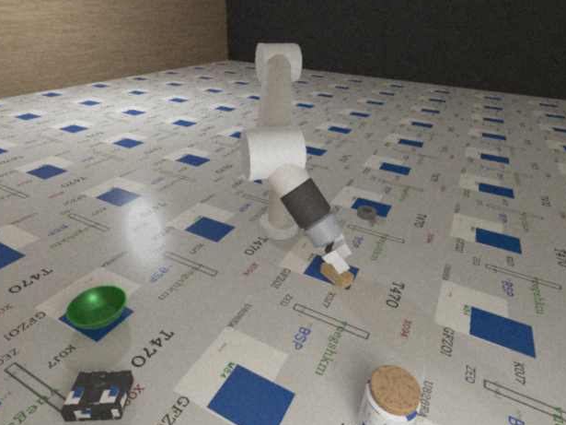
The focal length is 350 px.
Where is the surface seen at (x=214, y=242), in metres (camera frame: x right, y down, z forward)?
(-0.189, 0.082, 0.961)

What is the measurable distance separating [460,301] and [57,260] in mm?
982

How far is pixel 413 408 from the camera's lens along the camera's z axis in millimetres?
467

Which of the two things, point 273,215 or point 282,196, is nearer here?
point 282,196

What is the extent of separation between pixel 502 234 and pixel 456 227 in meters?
0.134

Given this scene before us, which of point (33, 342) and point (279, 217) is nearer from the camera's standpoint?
point (33, 342)

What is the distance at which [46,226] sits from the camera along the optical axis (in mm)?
995

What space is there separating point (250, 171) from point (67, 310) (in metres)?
0.473

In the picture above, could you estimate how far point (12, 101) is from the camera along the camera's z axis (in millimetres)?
2135

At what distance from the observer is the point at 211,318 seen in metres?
0.727

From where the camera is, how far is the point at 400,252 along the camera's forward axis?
0.953 meters

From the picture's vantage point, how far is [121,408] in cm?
54.7

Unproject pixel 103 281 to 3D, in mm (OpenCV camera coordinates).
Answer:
(-420, 161, 810)

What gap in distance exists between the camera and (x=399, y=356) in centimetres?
66.4

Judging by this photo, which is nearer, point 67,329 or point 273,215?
point 67,329

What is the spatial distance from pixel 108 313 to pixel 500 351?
797mm

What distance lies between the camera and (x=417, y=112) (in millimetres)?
2285
